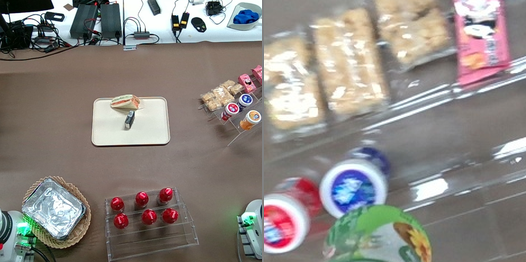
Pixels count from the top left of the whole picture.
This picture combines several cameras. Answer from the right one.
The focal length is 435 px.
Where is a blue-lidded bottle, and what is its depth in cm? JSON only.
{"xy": [352, 189], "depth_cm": 38.7}
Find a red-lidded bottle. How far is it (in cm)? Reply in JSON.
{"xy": [274, 225], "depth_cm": 40.4}
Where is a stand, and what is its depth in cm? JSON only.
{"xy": [514, 189], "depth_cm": 54.4}
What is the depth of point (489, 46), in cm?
44.4
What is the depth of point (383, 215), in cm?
19.5
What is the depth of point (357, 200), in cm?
39.0
